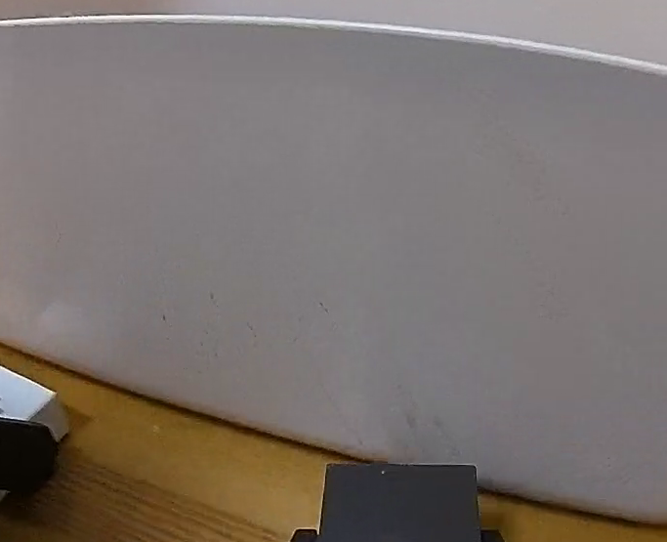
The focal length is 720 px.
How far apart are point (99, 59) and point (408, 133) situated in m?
0.063

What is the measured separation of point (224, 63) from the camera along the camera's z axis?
125 millimetres

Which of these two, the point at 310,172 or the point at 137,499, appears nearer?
the point at 310,172

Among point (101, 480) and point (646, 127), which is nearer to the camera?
point (646, 127)

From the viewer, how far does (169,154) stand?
14.3 centimetres

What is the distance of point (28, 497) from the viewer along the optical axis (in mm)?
183

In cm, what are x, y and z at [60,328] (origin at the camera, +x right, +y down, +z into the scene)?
(-7.9, 1.5, 20.1)

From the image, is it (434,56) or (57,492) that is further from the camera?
(57,492)

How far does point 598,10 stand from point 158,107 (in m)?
0.209

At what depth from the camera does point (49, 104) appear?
0.483 feet

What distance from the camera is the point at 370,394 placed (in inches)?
6.44

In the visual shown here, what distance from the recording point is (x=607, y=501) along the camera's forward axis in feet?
0.524

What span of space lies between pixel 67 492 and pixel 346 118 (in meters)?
0.129

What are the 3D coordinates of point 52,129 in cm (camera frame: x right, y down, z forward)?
(-6.2, -3.3, 15.2)

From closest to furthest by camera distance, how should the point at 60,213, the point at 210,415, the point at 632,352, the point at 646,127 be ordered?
the point at 646,127 → the point at 632,352 → the point at 60,213 → the point at 210,415

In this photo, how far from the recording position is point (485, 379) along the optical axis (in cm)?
14.8

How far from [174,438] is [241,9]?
216 millimetres

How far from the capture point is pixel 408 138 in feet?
0.397

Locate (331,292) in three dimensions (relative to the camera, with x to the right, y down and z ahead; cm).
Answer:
(0.0, 0.4, 14.9)

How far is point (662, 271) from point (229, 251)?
8.6 centimetres

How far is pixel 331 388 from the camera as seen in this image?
16.7 centimetres

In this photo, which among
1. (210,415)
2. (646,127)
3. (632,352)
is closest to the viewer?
(646,127)

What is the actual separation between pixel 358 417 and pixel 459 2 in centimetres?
20.1
